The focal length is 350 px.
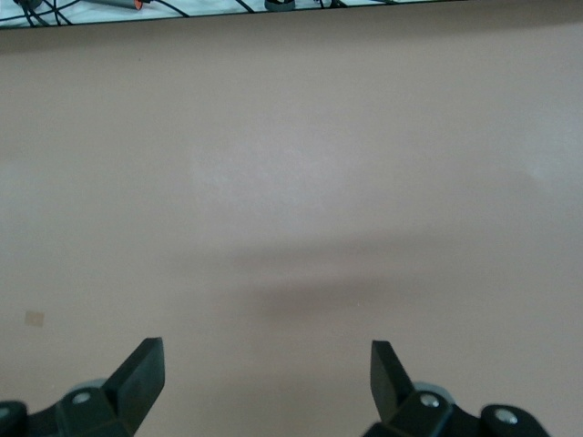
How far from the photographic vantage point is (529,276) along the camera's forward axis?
1.866 feet

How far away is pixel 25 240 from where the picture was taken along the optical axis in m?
0.56

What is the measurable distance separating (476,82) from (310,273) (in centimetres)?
40.3

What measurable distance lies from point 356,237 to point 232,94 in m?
0.30

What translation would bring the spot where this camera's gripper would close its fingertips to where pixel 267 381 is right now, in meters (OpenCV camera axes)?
(-0.032, 0.205, 0.410)

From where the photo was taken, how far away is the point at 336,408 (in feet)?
1.89

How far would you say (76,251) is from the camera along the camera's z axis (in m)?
0.56

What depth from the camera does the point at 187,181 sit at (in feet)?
1.84

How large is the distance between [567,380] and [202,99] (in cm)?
74.7

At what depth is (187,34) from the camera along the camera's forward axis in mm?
548

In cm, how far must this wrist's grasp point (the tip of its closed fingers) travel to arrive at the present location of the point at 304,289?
40.8

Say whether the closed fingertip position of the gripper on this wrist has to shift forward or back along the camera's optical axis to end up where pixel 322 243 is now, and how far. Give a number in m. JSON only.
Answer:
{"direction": "forward", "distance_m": 0.401}

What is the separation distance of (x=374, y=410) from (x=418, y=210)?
0.34 m

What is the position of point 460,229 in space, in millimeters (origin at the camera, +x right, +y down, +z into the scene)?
(268, 16, 565)

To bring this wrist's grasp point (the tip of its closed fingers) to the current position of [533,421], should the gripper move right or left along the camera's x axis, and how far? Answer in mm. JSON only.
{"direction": "right", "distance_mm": 76}

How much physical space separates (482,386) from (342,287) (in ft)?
0.94

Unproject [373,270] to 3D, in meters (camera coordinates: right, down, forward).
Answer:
(0.129, 0.082, 0.567)

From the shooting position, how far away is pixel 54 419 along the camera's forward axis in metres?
0.10

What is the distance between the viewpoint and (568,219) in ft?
1.85

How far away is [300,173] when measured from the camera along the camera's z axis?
56.0 centimetres

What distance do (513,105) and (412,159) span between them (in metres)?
0.18

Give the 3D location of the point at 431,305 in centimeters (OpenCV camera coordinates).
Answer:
(22.3, 13.9, 57.0)
